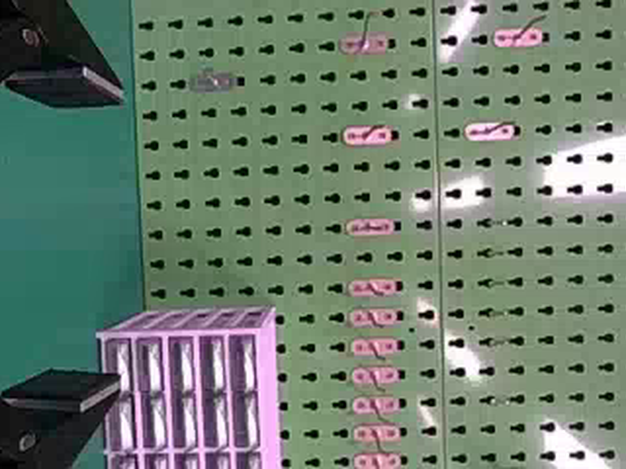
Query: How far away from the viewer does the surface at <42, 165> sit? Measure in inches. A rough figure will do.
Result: 18 inches.
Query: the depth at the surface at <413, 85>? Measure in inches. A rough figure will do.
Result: 27 inches.
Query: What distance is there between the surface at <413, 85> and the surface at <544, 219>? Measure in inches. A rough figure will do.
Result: 13 inches.
